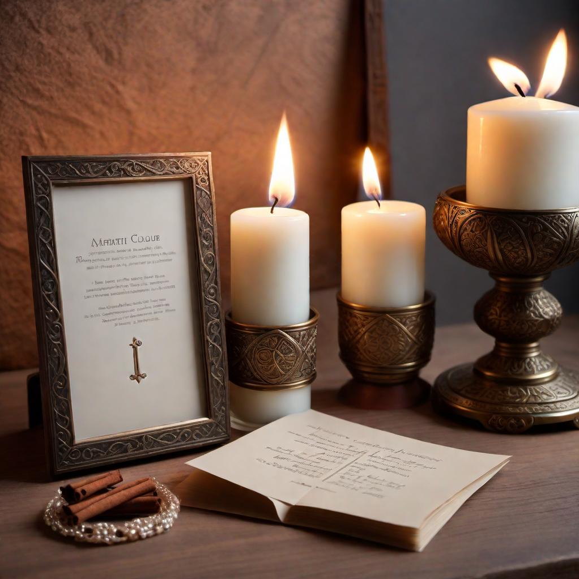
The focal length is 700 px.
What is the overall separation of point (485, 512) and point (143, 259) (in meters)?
0.39

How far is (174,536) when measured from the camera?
575 millimetres

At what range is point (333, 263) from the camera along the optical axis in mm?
1056

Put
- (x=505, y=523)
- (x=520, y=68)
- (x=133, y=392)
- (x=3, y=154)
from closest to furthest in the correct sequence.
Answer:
(x=505, y=523)
(x=133, y=392)
(x=3, y=154)
(x=520, y=68)

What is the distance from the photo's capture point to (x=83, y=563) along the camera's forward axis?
54 cm

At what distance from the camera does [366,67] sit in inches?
39.3

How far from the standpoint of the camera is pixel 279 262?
0.76 m

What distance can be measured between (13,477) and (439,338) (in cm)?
66

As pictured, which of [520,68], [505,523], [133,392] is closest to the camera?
[505,523]

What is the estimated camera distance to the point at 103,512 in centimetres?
59

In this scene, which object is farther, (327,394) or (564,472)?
(327,394)

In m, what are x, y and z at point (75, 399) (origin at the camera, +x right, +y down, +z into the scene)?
(-0.20, 0.11, 0.67)

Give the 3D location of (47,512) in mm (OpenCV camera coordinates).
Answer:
(-206, 190, 598)

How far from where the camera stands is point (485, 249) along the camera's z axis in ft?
2.39

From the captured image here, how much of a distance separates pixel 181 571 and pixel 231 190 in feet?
1.87

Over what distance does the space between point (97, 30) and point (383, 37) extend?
1.29ft

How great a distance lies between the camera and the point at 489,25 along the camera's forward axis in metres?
1.03

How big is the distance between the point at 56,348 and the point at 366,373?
1.17ft

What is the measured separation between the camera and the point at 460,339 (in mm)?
1081

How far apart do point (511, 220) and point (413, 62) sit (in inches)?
16.0

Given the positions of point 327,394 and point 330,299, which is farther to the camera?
point 330,299

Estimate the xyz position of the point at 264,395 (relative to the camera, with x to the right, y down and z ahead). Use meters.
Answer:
(-0.03, 0.12, 0.77)

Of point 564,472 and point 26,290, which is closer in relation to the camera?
point 564,472
